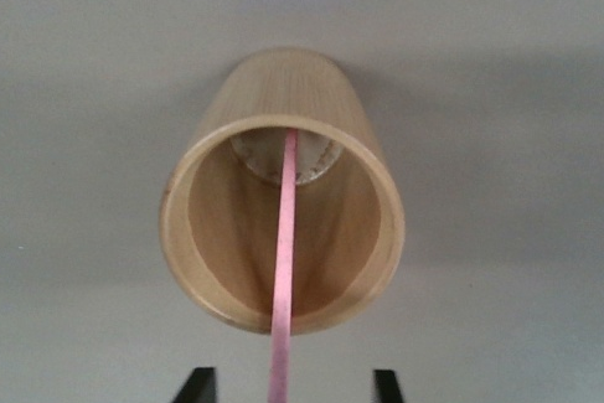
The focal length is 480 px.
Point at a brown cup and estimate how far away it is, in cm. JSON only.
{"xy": [288, 76], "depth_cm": 19.1}
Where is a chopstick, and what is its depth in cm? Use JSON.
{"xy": [283, 293], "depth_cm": 17.1}
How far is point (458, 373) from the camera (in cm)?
36.9
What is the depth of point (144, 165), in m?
0.277
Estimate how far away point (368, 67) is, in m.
0.255
